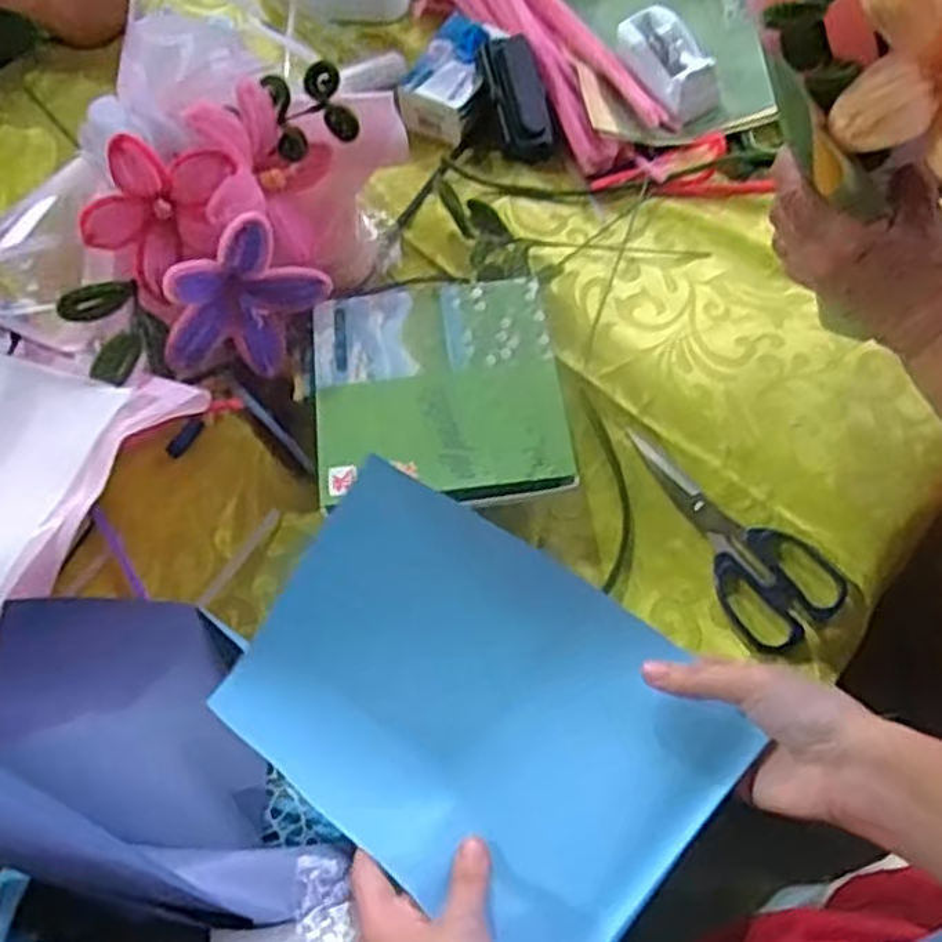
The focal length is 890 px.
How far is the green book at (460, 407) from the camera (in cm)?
62.5
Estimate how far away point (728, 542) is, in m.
0.60
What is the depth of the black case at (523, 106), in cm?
77.0
